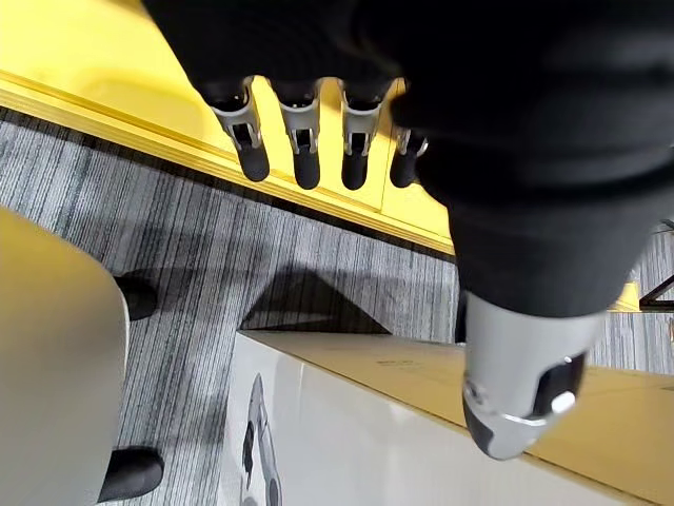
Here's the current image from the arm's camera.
Between the surface at (71, 286) and the surface at (421, 323), the greater distance from the camera belongs to the surface at (421, 323).
Straight-line distance, the surface at (71, 286) to the surface at (410, 255): 656 millimetres.
The direct distance between the surface at (248, 315) and the surface at (443, 240) works out to 362 millimetres.
